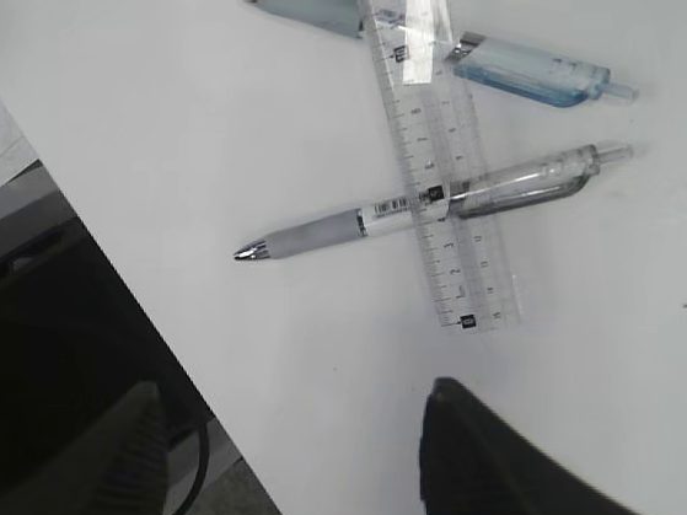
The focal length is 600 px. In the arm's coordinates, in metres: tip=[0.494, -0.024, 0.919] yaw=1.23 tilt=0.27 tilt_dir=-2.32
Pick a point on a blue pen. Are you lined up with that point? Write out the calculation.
Blue pen: pixel (540, 73)
Going straight down, the gripper lands at: (361, 240)
Gap right in the picture ≈ 0.059 m
Gap up in the picture ≈ 0.062 m
Picture right, in the arm's axes = (cos(yaw), sin(yaw)) = (cos(1.23), sin(1.23)) = (0.334, 0.942)
Picture up, in the arm's axes = (-sin(yaw), cos(yaw)) = (-0.942, 0.334)
Move = gap right × picture right + gap up × picture up = 0.059 × (0.334, 0.942) + 0.062 × (-0.942, 0.334) = (-0.039, 0.076) m
Goal = tip + move = (0.494, -0.024) + (-0.039, 0.076) = (0.455, 0.052) m
Length of the move = √((-0.039)² + 0.076²) = 0.085 m
Lined up (within 0.02 m)? 0.085 ≥ 0.02, so no
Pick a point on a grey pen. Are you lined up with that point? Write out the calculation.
Grey pen: pixel (417, 207)
Going straight down, the gripper lands at: (361, 240)
Gap right in the picture ≈ 0.021 m
Gap up in the picture ≈ 0.015 m
Picture right, in the arm's axes = (cos(yaw), sin(yaw)) = (cos(1.23), sin(1.23)) = (0.334, 0.942)
Picture up, in the arm's axes = (-sin(yaw), cos(yaw)) = (-0.942, 0.334)
Move = gap right × picture right + gap up × picture up = 0.021 × (0.334, 0.942) + 0.015 × (-0.942, 0.334) = (-0.007, 0.025) m
Goal = tip + move = (0.494, -0.024) + (-0.007, 0.025) = (0.487, 0.001) m
Length of the move = √((-0.007)² + 0.025²) = 0.026 m
Lined up (within 0.02 m)? 0.026 ≥ 0.02, so no
